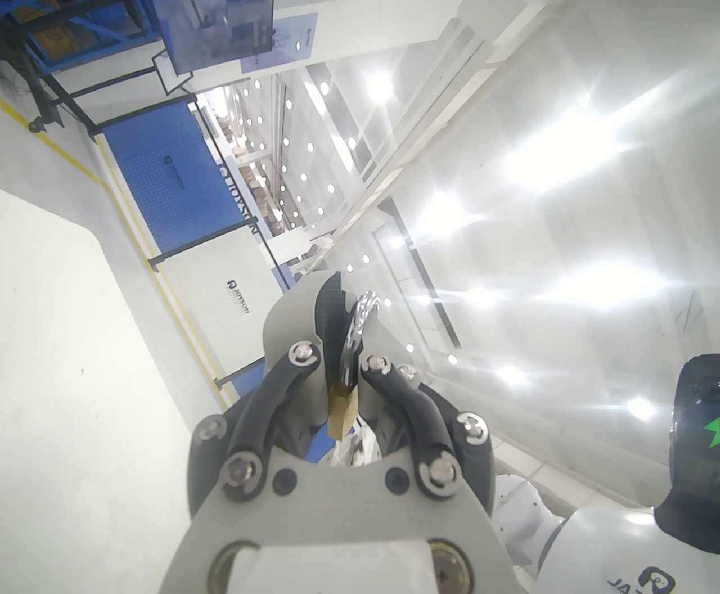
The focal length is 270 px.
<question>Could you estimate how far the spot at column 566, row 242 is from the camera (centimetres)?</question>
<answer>317.4 centimetres</answer>
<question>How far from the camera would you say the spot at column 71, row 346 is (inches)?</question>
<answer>13.7 inches</answer>
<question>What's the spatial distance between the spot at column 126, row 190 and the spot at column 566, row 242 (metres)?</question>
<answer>5.109 metres</answer>
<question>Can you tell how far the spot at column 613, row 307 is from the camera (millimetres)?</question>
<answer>3030 millimetres</answer>
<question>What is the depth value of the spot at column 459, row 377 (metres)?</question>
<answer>5.817 metres</answer>
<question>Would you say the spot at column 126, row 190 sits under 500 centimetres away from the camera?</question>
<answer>yes</answer>
